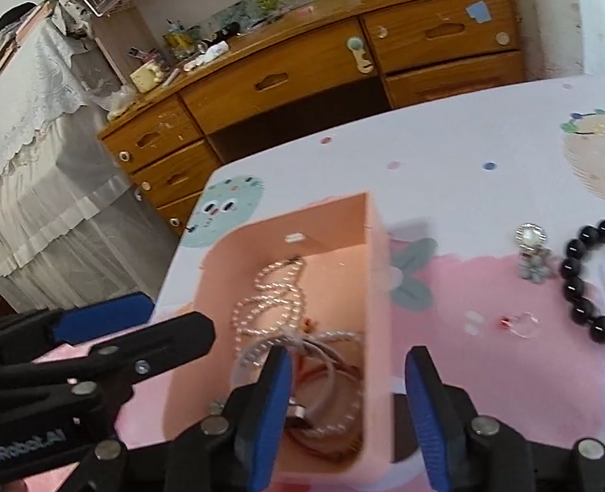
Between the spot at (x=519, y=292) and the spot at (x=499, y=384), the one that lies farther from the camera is the spot at (x=519, y=292).
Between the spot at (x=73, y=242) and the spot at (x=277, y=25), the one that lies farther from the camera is the spot at (x=73, y=242).
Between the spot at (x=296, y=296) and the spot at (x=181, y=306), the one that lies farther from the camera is the spot at (x=181, y=306).
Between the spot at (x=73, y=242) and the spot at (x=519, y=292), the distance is 58 inches.
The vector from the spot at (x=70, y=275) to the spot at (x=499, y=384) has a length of 64 inches.
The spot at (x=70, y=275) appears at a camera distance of 53 inches.
